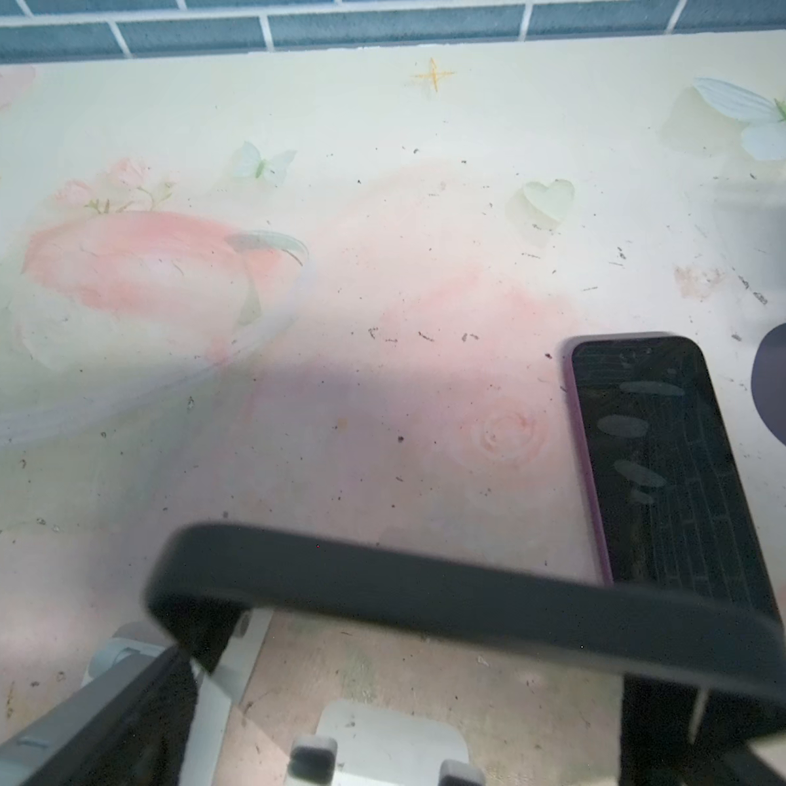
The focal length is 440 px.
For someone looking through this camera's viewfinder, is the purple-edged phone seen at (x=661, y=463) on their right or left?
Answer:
Right
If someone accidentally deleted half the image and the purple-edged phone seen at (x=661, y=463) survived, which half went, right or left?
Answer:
Left
